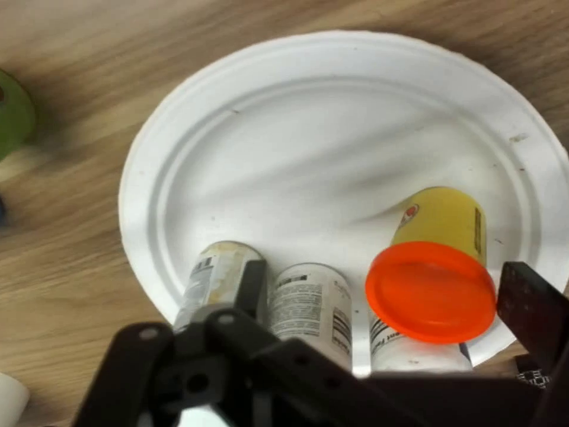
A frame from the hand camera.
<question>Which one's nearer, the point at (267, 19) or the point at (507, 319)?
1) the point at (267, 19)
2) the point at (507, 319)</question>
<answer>2</answer>
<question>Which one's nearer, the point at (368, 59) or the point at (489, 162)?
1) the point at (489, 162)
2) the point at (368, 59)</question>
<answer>2</answer>
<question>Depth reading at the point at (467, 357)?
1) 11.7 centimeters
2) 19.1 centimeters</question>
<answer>2</answer>
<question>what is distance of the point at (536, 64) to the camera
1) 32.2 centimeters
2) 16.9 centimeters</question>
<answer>2</answer>
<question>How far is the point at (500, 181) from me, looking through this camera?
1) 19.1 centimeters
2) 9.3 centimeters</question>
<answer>1</answer>
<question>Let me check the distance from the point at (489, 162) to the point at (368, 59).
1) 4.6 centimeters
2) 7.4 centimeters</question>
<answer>2</answer>
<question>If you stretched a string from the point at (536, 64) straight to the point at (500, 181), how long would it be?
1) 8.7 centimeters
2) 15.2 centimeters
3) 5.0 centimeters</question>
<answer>3</answer>
